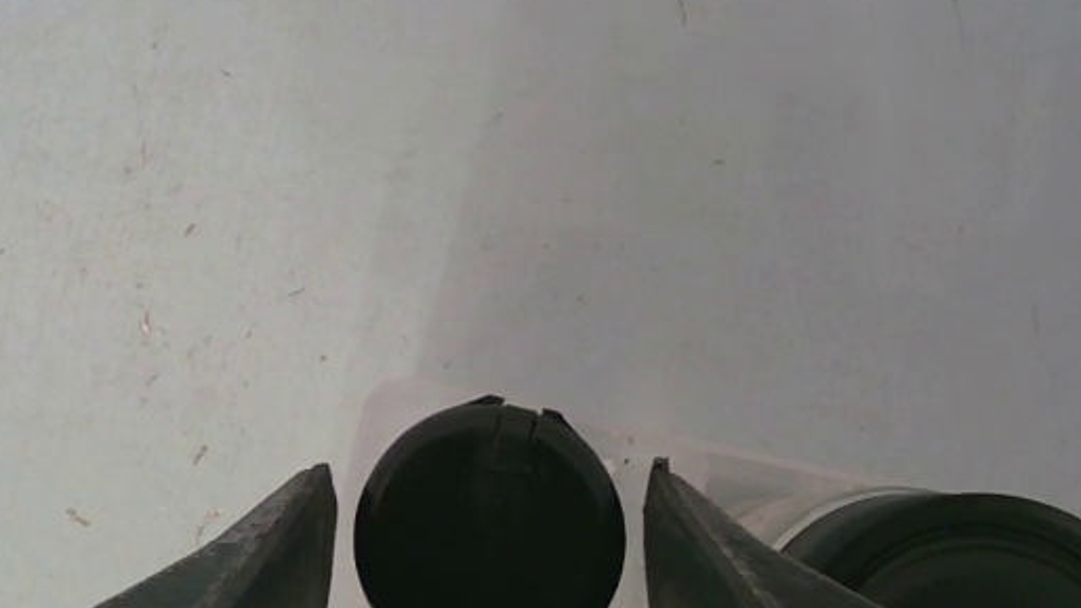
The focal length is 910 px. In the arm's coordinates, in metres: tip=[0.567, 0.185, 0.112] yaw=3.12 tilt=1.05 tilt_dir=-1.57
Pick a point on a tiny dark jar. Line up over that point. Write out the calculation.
Tiny dark jar: pixel (491, 552)
Going straight down, the gripper lands at: (487, 492)
Error right in the picture ≈ 0.001 m
Error up in the picture ≈ -0.010 m
Picture right, in the arm's axes = (cos(yaw), sin(yaw)) = (cos(3.12), sin(3.12)) = (-1.000, 0.022)
Picture up, in the arm's axes = (-sin(yaw), cos(yaw)) = (-0.022, -1.000)
Move = error right × picture right + error up × picture up = 0.001 × (-1.000, 0.022) + (-0.010) × (-0.022, -1.000) = (-0.001, 0.010) m
New position = tip + move = (0.567, 0.185) + (-0.001, 0.010) = (0.566, 0.195) m
Length of the move = √((-0.001)² + 0.010²) = 0.010 m
Already lined up (within 0.02 m)? 0.010 < 0.02, so yes
